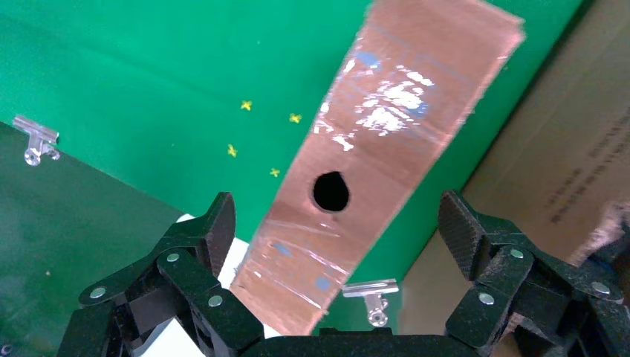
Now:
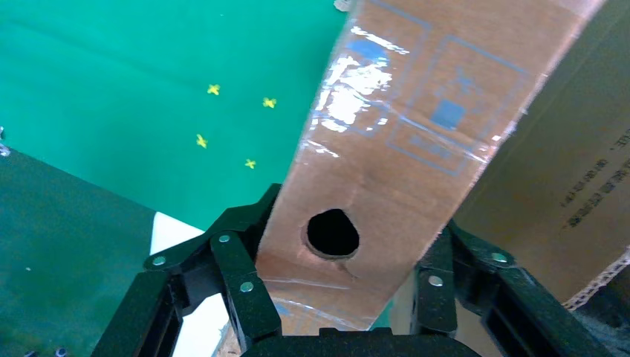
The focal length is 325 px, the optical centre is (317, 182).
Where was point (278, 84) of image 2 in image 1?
[303, 103]
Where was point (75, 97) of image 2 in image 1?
[124, 108]
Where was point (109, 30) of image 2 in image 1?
[161, 52]
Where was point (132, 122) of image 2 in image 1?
[172, 131]
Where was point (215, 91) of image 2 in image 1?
[248, 107]
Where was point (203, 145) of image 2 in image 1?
[233, 154]
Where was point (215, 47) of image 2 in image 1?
[251, 70]
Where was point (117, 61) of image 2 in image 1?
[164, 78]
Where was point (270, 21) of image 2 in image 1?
[300, 50]
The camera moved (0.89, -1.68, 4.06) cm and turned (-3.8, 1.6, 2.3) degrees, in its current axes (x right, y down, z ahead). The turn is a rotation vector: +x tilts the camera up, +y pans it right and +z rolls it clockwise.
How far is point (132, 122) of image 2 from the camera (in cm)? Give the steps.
In image 1: (172, 131)
Lens distortion: small
Corrected for the turn = (172, 131) rotated by (3.8, -1.6, -2.3) degrees = (157, 114)
Parallax in x = 157 - 132 = 25 px
Pixels from centre = 157 - 317 = -160 px
Depth = (focal length × move right - pixels from centre × move ahead) / parallax = (325 × 0.89 - (-160) × 4.06) / 25 = (289.25 - (-649.6)) / 25 = 938.85 / 25 = 37.6 cm
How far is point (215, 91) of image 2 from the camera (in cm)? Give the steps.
In image 1: (248, 107)
Lens distortion: small
Corrected for the turn = (248, 107) rotated by (3.8, -1.6, -2.3) degrees = (234, 86)
Parallax in x = 234 - 215 = 19 px
Pixels from centre = 234 - 317 = -83 px
Depth = (focal length × move right - pixels from centre × move ahead) / parallax = (325 × 0.89 - (-83) × 4.06) / 19 = (289.25 - (-336.98)) / 19 = 626.23 / 19 = 33.0 cm
